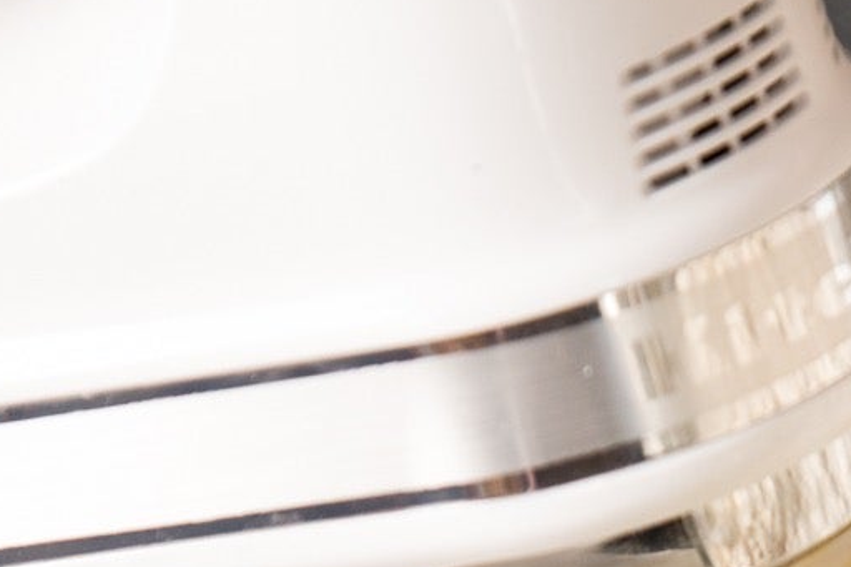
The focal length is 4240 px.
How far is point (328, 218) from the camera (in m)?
0.64
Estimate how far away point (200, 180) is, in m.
0.64
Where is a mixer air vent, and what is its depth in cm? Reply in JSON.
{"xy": [710, 93], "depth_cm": 64.4}
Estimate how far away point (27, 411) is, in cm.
66.1
